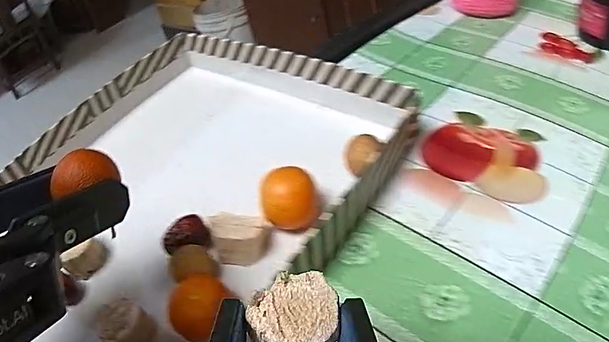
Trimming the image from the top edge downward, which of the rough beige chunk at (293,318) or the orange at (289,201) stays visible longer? the rough beige chunk
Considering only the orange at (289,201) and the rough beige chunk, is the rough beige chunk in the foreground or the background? the foreground
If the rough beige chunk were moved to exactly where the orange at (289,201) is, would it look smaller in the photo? yes
